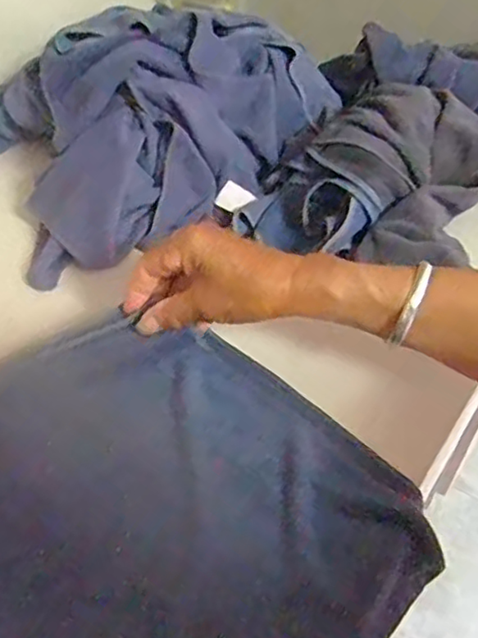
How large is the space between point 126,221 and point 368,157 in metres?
0.211

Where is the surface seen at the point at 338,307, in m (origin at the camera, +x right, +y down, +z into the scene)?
(0.063, -0.007, 0.397)

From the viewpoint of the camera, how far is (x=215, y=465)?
0.398m

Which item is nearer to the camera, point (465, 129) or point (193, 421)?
point (193, 421)

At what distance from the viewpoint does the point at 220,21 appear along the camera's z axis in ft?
1.964

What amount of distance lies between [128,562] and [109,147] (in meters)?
0.343

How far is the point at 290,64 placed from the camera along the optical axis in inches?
24.04

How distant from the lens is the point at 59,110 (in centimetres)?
56.7

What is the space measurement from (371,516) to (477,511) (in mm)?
969

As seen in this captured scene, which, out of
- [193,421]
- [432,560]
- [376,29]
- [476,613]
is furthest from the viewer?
[476,613]

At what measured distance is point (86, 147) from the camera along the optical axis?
1.779 feet

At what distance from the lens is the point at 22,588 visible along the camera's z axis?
34.6 cm

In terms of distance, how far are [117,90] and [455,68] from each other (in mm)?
345

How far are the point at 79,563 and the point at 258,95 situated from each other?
43.2 cm

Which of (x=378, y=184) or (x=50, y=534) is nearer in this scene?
(x=50, y=534)

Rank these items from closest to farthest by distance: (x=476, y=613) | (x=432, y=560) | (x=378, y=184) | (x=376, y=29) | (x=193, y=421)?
(x=432, y=560) → (x=193, y=421) → (x=378, y=184) → (x=376, y=29) → (x=476, y=613)

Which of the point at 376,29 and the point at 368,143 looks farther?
the point at 376,29

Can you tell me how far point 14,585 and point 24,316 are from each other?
23.2 centimetres

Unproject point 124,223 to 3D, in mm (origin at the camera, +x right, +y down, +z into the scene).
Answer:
(-97, -81, 538)

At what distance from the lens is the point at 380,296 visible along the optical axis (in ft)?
1.280

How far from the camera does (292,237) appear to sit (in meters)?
0.557

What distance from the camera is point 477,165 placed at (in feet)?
1.788

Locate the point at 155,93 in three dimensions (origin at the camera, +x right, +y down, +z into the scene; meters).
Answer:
(-0.072, -0.195, 0.551)
